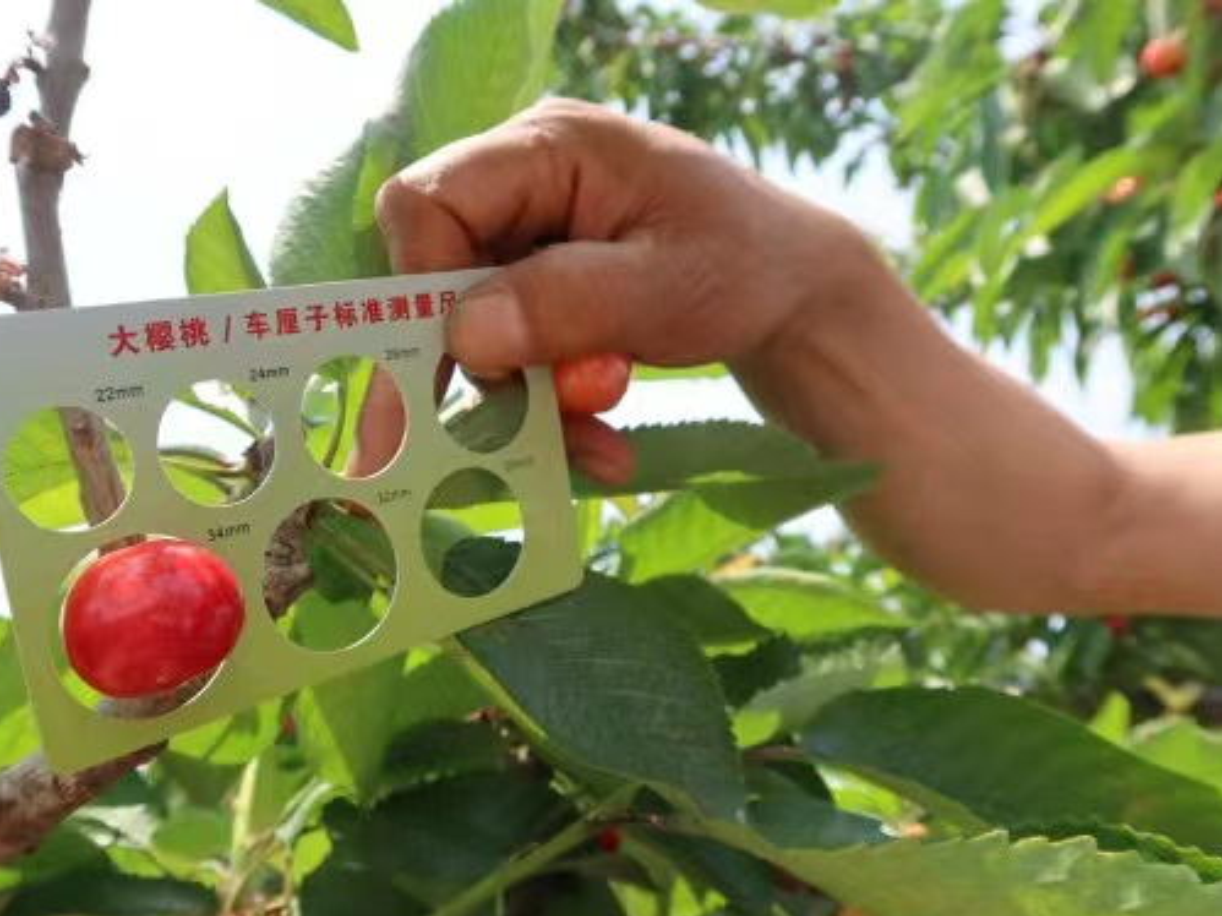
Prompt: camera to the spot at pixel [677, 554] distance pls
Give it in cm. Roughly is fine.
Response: Around 61 cm

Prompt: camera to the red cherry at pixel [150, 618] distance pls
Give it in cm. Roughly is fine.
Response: Around 43 cm

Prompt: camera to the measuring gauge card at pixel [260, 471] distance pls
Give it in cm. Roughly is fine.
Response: Around 51 cm

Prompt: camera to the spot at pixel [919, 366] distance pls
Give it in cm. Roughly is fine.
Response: Around 65 cm

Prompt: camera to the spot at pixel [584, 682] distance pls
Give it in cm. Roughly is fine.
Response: Around 47 cm

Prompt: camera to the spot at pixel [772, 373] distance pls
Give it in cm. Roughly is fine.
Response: Around 63 cm

